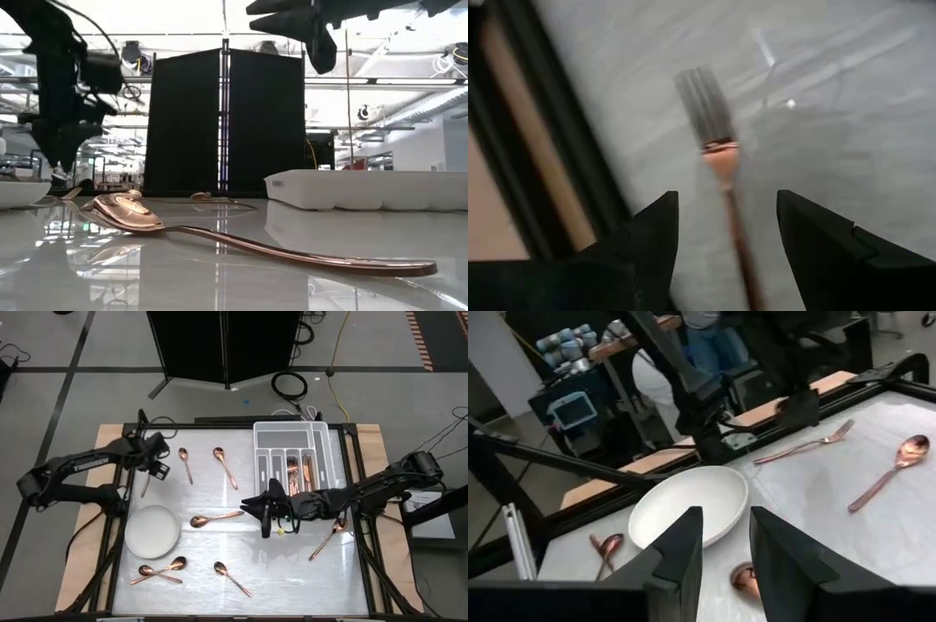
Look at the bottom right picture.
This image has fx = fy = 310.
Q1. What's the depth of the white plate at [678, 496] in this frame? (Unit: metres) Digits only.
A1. 0.536

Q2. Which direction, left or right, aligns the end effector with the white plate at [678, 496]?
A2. left

